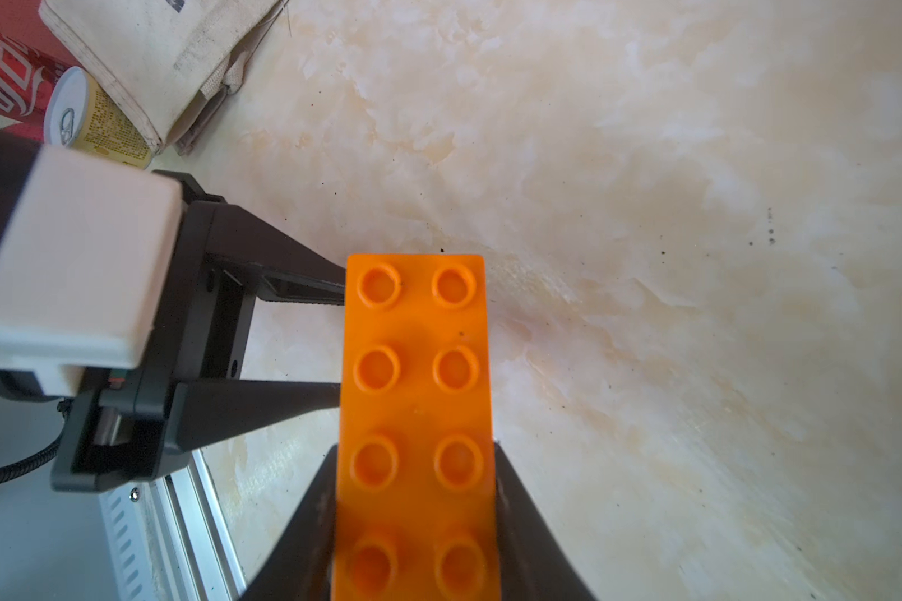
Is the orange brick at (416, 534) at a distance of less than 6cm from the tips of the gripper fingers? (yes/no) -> yes
